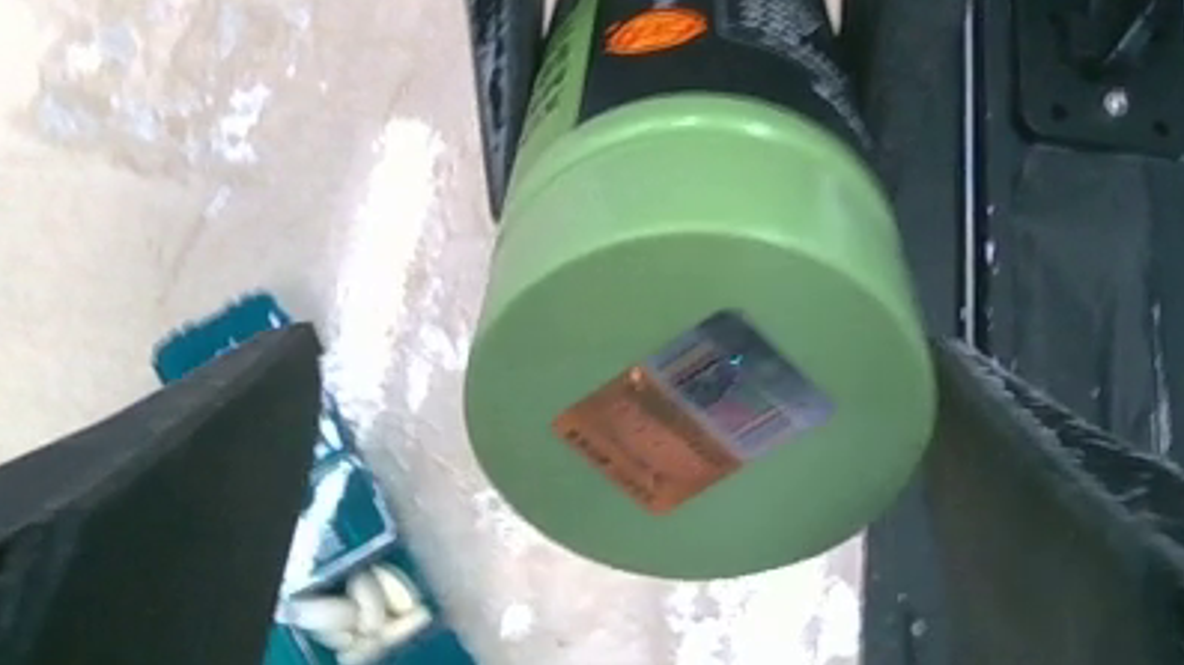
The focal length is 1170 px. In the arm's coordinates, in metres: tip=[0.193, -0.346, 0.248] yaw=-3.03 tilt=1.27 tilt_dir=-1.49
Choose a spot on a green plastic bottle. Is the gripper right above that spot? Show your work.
Green plastic bottle: pixel (702, 395)
Going straight down, the gripper lands at: (614, 365)
Offset right in the picture ≈ 0.007 m
Offset up in the picture ≈ -0.011 m
Picture right, in the arm's axes = (cos(yaw), sin(yaw)) = (cos(-3.03), sin(-3.03)) = (-0.994, -0.111)
Picture up, in the arm's axes = (-sin(yaw), cos(yaw)) = (0.111, -0.994)
Move = offset right * picture right + offset up * picture up = 0.007 * (-0.994, -0.111) + (-0.011) * (0.111, -0.994) = (-0.008, 0.010) m
Target = tip + move = (0.193, -0.346) + (-0.008, 0.010) = (0.185, -0.336) m
Distance to move = sqrt((-0.008)^2 + 0.010^2) = 0.013 m
Lined up (within 0.02 m)? 0.013 < 0.02, so yes
